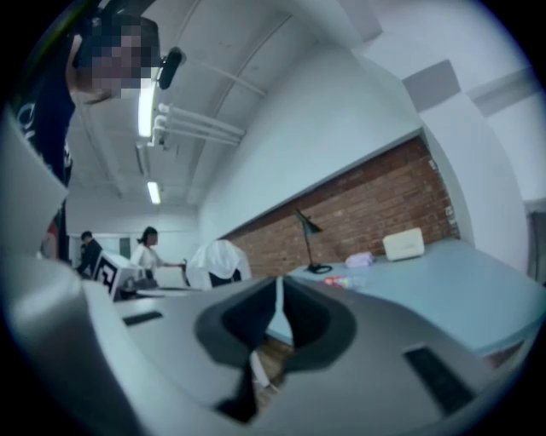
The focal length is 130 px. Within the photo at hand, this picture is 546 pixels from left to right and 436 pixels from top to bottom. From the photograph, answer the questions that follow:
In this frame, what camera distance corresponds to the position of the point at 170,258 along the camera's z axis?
3374 mm

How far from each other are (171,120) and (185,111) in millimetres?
217

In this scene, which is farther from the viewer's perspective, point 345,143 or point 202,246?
point 202,246

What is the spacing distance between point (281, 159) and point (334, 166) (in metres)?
0.564

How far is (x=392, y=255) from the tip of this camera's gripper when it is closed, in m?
0.757

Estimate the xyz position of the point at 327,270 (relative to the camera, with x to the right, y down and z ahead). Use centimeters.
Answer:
(34.6, 40.5, 82.2)

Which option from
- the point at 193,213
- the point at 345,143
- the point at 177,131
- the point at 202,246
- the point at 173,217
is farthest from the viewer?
the point at 193,213

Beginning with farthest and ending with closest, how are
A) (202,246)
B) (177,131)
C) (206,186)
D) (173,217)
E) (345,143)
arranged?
(173,217) > (206,186) > (177,131) > (202,246) > (345,143)

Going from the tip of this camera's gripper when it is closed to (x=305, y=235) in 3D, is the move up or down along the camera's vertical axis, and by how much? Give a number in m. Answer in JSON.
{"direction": "down", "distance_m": 0.114}

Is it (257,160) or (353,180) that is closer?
(353,180)

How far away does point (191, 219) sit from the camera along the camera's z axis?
164.31 inches

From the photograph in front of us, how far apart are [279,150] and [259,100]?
112.3 centimetres

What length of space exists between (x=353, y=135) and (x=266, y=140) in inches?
39.04

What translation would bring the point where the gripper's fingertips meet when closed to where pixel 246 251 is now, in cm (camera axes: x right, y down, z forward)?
(-48.9, 57.3, 187.3)

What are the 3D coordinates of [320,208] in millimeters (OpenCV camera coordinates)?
(367, -40, 1075)

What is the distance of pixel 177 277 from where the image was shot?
331.6 cm

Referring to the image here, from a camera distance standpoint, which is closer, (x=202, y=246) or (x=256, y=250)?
(x=202, y=246)

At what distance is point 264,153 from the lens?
1.428 meters

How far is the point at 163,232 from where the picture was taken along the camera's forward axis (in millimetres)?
3452

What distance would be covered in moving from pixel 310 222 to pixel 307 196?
0.335 m

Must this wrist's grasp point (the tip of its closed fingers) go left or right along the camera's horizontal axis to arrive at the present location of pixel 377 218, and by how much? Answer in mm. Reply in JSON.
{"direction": "right", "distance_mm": 687}

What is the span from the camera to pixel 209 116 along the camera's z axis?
1.668 metres

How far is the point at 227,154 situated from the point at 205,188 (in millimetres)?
1787

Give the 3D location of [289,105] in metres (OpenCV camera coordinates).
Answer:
(0.125, -1.150, 1.126)

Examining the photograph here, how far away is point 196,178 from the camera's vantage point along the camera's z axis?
2.965 m

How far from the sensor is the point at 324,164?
2.954ft

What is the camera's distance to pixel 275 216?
1.485m
